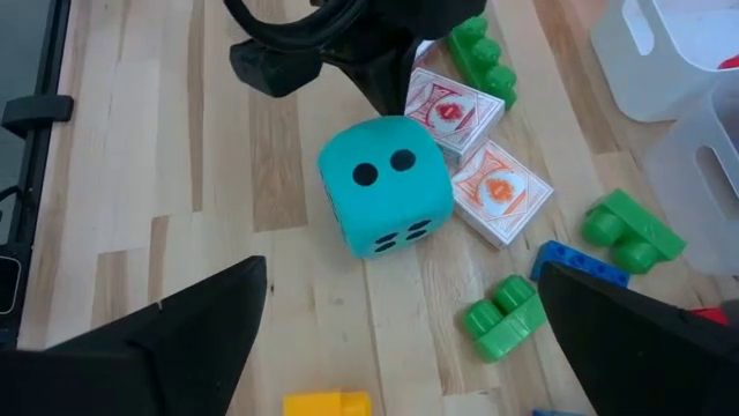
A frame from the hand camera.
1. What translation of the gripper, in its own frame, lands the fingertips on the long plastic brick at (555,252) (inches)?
right: 5.3 inches / down: 3.1 inches / forward: 6.5 inches
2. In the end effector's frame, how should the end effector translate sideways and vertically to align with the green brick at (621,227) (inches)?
right: 7.4 inches / down: 2.4 inches
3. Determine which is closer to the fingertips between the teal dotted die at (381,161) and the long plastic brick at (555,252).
the teal dotted die
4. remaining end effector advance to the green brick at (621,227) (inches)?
6.9 inches
